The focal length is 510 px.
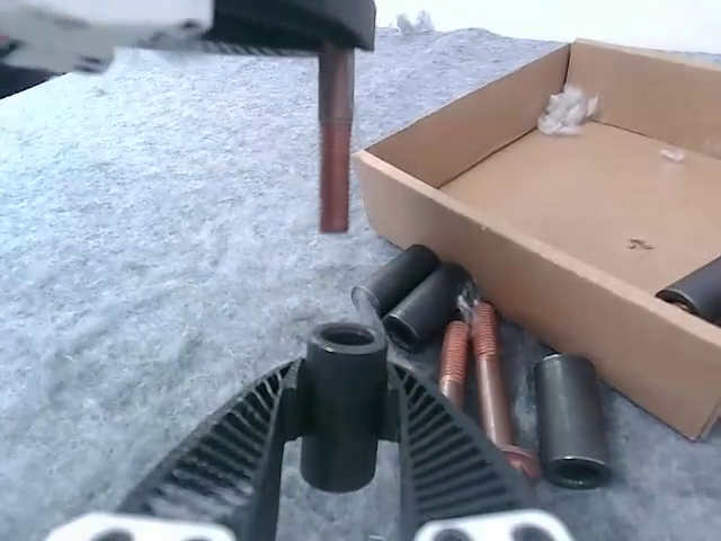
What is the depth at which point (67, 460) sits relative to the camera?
171 millimetres

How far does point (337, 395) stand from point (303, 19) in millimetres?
80

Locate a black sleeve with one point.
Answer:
(340, 423)

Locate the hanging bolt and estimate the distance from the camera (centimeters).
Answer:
(335, 148), 13.1 centimeters

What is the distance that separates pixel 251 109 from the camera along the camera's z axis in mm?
389

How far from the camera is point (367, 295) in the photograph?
0.192m

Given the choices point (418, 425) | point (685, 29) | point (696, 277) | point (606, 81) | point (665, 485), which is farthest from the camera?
point (685, 29)

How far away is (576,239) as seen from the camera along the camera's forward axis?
0.714 ft

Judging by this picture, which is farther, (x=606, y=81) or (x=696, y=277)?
(x=606, y=81)

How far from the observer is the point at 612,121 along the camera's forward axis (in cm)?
27.5

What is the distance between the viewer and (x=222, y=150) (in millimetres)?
340

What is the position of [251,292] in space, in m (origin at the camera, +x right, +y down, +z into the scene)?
(-0.053, 0.009, 0.223)

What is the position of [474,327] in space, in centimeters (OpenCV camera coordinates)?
(3.7, 2.0, 18.3)

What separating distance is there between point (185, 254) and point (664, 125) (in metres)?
0.247

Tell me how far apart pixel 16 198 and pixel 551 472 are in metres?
0.355

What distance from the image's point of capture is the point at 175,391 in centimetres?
18.7

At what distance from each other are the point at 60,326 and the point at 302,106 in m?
0.229

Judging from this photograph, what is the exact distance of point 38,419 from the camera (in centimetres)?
18.6

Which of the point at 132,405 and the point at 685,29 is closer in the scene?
the point at 132,405
